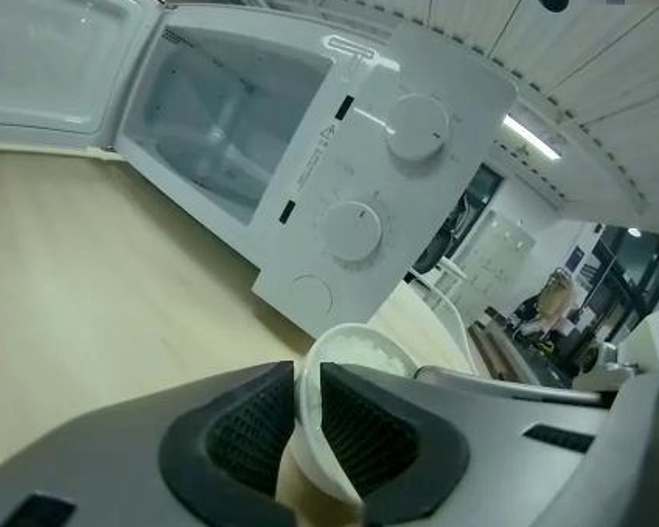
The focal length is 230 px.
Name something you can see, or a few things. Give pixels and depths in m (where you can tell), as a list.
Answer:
- control panel (381,173): 0.147 m
- thin wall (310,403)

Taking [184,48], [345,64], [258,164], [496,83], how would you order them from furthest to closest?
[258,164] > [184,48] > [345,64] > [496,83]

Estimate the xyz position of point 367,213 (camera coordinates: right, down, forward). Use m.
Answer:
(0.025, -0.032, 0.150)

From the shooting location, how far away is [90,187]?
189mm

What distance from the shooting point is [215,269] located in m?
0.218

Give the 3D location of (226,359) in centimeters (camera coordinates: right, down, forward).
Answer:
(-7.1, 6.9, 15.0)

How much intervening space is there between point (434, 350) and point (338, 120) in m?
0.341

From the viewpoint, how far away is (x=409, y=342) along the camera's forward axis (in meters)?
0.324

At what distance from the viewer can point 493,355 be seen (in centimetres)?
281.4

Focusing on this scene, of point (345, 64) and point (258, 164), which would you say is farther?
point (258, 164)

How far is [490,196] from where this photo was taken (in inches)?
151.53

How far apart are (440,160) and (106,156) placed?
1.505 ft

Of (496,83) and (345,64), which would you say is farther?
(345,64)

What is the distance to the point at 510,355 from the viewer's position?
290.9 centimetres

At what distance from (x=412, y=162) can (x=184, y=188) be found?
0.777ft

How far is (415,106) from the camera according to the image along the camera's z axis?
4.77 inches

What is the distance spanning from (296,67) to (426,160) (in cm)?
15.8

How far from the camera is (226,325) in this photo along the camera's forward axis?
0.569 ft
